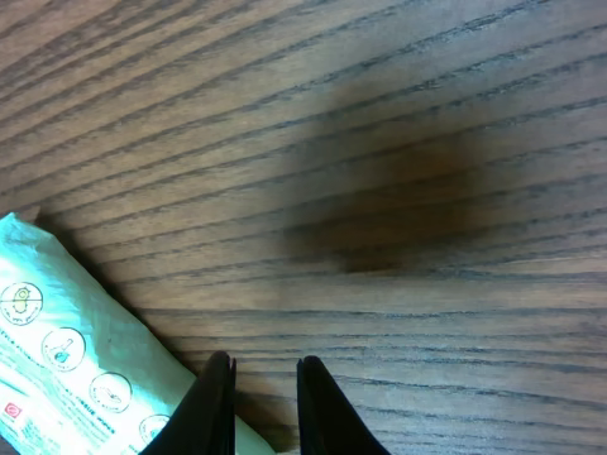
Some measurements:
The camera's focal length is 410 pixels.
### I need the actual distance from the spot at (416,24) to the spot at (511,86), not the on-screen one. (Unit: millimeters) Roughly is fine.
The distance is about 27 mm.

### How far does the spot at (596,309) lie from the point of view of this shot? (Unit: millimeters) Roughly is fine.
The camera is 107 mm from the spot at (596,309).

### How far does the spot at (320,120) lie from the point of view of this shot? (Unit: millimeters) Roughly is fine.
The camera is 112 mm from the spot at (320,120).

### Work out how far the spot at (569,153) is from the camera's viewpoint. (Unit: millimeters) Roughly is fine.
100 mm or so.

